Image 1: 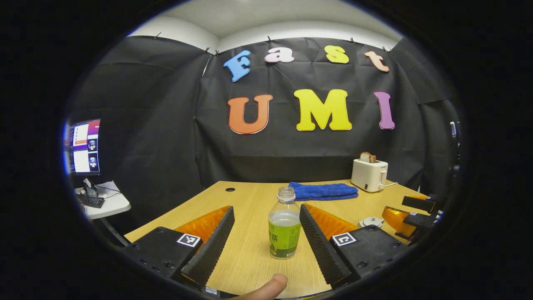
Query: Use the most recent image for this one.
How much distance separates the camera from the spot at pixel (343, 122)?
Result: approx. 65.7 centimeters
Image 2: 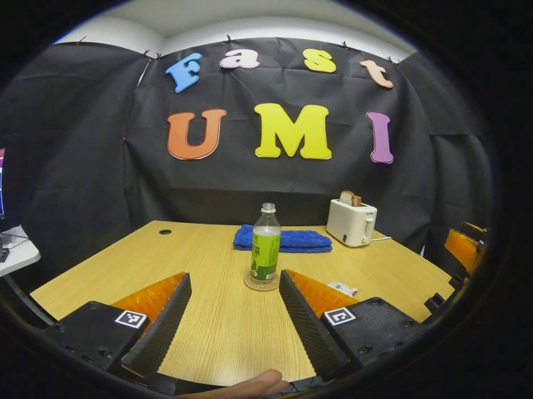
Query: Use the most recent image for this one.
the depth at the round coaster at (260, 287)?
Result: approx. 34.0 centimeters
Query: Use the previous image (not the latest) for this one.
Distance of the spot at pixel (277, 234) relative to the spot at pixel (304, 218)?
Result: approx. 8.9 centimeters
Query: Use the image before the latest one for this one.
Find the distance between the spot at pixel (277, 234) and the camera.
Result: approx. 17.3 centimeters
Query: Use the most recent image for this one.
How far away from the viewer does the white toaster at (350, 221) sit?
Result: approx. 57.1 centimeters
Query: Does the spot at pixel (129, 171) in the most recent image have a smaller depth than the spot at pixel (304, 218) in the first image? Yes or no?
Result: no
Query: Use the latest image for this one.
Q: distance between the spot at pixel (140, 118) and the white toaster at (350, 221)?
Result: approx. 108.3 centimeters
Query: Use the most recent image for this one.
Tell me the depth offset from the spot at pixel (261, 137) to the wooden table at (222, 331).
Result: approx. -51.9 centimeters
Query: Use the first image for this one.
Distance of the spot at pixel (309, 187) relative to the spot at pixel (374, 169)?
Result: approx. 32.6 centimeters
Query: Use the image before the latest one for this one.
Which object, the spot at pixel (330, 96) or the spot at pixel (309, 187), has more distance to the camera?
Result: the spot at pixel (330, 96)
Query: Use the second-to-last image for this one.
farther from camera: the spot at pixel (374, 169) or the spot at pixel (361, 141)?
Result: the spot at pixel (361, 141)
